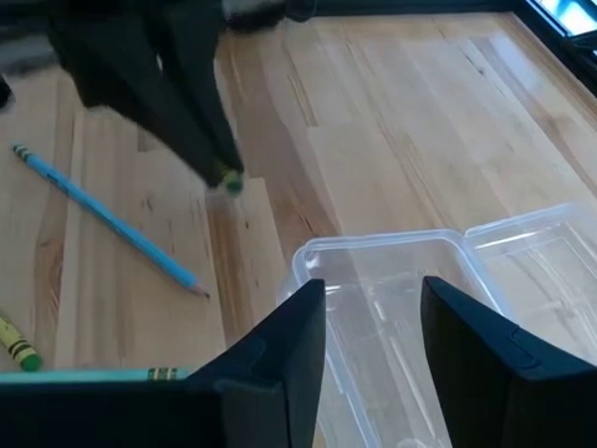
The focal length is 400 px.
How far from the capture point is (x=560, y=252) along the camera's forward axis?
0.286 meters

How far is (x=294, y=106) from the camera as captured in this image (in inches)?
14.08

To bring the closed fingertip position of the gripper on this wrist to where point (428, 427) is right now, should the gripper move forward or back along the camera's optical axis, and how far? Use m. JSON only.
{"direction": "forward", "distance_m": 0.105}

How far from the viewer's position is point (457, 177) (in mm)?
322

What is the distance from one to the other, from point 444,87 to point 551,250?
0.192 metres

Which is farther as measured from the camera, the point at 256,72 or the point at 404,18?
the point at 404,18

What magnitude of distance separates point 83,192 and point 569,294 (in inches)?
13.34

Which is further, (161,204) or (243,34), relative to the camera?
(243,34)

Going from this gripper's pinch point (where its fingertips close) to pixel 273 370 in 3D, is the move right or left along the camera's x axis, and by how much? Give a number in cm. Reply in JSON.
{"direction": "left", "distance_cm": 2.3}

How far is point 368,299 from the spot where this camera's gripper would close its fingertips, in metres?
0.152

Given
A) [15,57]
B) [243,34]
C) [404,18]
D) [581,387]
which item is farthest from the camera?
[404,18]

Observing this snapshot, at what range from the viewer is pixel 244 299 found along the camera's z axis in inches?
9.88

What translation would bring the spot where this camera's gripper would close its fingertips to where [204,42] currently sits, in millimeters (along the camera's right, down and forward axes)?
(-61, -100, 78)

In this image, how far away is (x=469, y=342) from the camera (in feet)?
0.231

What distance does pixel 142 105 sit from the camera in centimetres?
17.8

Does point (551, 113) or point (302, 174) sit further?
point (551, 113)

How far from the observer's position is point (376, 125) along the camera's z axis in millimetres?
352

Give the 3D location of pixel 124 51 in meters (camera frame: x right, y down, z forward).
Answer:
(-0.069, -0.069, 0.169)

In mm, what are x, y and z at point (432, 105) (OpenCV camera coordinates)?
(126, -112, 374)

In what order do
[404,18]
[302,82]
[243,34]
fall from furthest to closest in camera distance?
[404,18] → [243,34] → [302,82]

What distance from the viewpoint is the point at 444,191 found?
1.028ft

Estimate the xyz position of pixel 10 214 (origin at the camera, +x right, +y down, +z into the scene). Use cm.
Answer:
(-18.5, -0.6, 27.6)

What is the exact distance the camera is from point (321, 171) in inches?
12.44

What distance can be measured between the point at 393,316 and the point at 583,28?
418 mm

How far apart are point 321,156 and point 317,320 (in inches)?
9.93

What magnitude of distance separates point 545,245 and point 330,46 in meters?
0.280

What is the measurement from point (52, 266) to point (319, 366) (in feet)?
0.742
